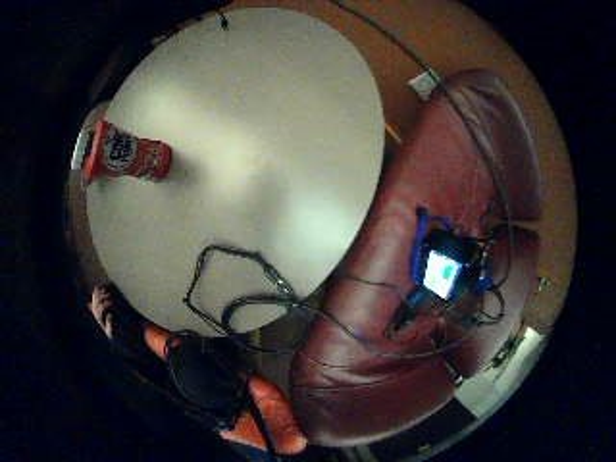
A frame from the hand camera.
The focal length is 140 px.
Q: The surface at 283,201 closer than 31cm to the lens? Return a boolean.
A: True
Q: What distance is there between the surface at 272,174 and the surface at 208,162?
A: 90mm.
